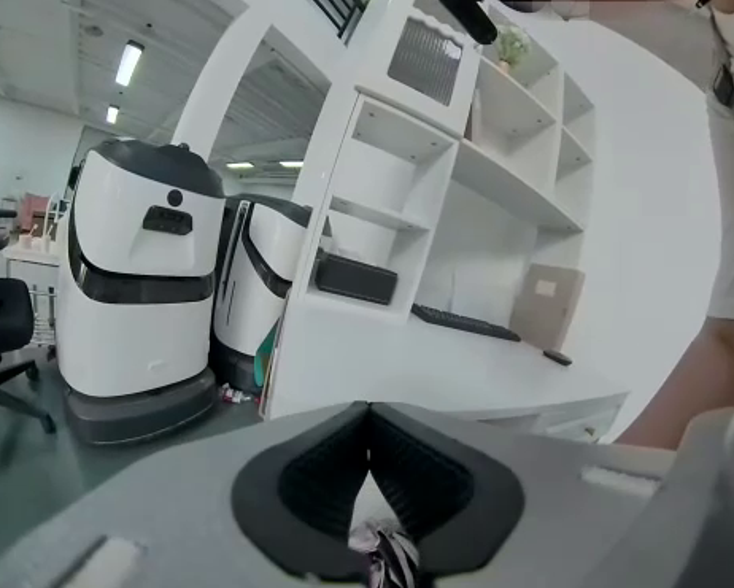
(1) i need the depth for the spot at [340, 374]
(A) 39 centimetres
(B) 27 centimetres
Solution: B
(2) Which is closer to where the photo was taken from, the spot at [208, 305] or the spot at [232, 288]?
(A) the spot at [208, 305]
(B) the spot at [232, 288]
Solution: A
(3) Camera distance of the spot at [517, 393]?
(A) 16 centimetres
(B) 34 centimetres
Solution: B
(4) Can you tell me whether the spot at [434, 218] or the spot at [270, 80] is closer to the camera?
(A) the spot at [434, 218]
(B) the spot at [270, 80]
Solution: A
(5) What is the distance between the spot at [270, 80] and the spot at [208, 305], measured point to point?
(A) 124 centimetres
(B) 254 centimetres
Solution: B
(6) Less than 600 centimetres between the lens and the spot at [267, 121]?
(A) No
(B) Yes
Solution: B
